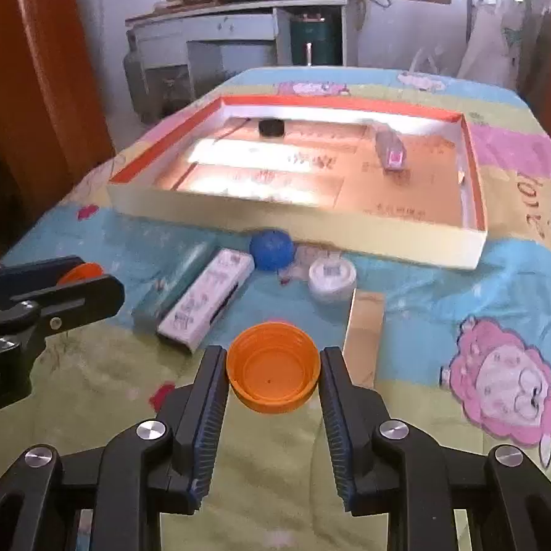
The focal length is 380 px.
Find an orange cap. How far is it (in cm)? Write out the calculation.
Pixel: (274, 363)
Endpoints: (273, 321), (273, 413)
Size in pixels = 413 − 321 = 92 px
True size ≈ 3.0 cm
Distance from the camera = focal length × true size / size in pixels = 380 × 3.0 / 92 = 12.4 cm
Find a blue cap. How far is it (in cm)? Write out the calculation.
Pixel: (271, 246)
Endpoints: (252, 256), (293, 242)
Size in pixels = √((293 − 252)² + (256 − 242)²) = 43 px
True size ≈ 2.8 cm
Distance from the camera = focal length × true size / size in pixels = 380 × 2.8 / 43 = 24.7 cm
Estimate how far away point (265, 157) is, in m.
0.36
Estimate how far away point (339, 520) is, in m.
0.13
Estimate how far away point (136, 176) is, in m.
0.34
